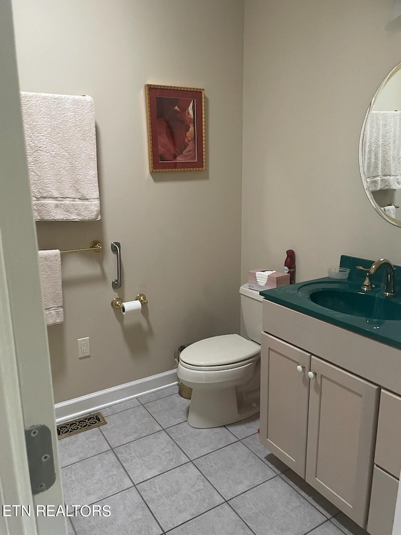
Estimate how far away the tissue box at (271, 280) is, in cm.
237.8
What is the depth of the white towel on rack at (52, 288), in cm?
218.9
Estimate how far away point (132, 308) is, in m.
2.457
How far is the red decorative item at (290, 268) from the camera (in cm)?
244.5
